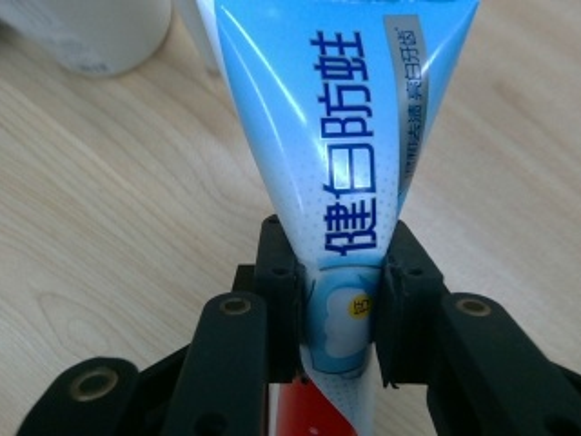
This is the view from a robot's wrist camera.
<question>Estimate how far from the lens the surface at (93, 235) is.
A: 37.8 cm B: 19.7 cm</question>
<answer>B</answer>
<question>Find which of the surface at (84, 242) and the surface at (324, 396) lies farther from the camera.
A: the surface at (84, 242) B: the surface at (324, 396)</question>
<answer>A</answer>
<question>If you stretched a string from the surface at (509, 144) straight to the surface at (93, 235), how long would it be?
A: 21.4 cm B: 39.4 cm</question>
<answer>A</answer>
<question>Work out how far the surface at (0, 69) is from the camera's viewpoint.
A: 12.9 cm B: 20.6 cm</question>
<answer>B</answer>
